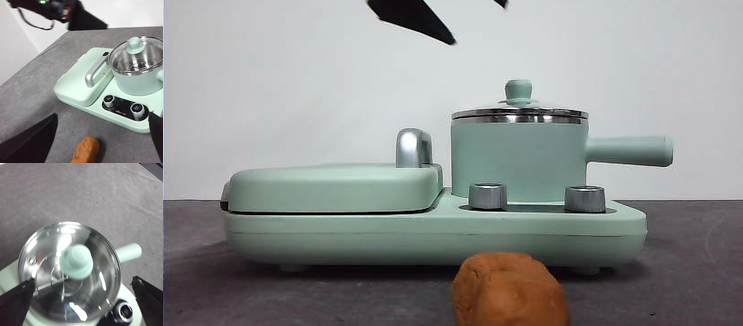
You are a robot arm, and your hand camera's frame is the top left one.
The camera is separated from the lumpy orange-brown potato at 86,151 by 36cm.
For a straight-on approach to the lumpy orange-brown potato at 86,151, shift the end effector 4cm left and 22cm down.
